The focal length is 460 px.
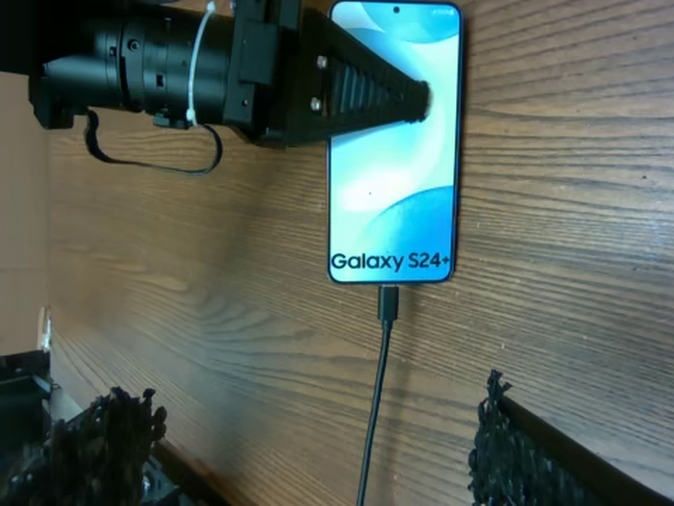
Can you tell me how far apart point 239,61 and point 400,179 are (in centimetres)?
11.6

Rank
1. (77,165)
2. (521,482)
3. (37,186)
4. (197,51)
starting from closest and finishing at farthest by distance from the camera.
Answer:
(521,482)
(197,51)
(77,165)
(37,186)

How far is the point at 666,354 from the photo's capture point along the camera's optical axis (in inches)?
8.46

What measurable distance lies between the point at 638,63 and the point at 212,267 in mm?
370

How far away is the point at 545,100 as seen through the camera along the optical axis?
0.797 ft

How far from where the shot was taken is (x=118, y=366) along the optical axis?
24.11 inches

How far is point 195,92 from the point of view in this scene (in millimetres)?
224

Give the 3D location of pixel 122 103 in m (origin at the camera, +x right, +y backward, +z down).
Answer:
(-0.112, -0.232, -0.078)

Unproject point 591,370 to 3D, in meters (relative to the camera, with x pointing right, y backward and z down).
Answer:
(0.129, -0.235, 0.059)

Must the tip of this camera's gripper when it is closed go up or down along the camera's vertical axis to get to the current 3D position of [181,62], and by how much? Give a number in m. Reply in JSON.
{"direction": "up", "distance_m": 0.128}

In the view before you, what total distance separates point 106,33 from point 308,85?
101 millimetres

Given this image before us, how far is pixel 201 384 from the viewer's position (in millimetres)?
475

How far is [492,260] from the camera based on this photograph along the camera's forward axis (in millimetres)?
266

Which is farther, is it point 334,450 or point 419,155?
point 334,450

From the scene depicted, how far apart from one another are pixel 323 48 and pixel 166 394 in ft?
1.463

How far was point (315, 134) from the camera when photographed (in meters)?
0.238

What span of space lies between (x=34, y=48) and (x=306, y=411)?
30.2cm

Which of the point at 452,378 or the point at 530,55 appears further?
the point at 452,378

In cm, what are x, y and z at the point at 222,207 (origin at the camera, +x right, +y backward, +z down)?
(-11.1, -43.7, -4.4)

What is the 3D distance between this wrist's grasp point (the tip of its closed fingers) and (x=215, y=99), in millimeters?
182

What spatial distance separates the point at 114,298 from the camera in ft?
2.003

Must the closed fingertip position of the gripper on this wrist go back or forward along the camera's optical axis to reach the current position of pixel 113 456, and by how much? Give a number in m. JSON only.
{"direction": "back", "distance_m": 0.018}

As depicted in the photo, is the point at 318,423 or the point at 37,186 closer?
the point at 318,423

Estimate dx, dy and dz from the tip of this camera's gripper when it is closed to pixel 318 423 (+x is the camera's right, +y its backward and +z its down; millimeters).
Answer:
(-11, -268, 102)

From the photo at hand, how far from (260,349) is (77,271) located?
0.453 metres

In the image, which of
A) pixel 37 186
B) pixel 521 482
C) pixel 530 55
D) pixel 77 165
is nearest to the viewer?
pixel 521 482

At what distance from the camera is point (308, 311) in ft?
1.199
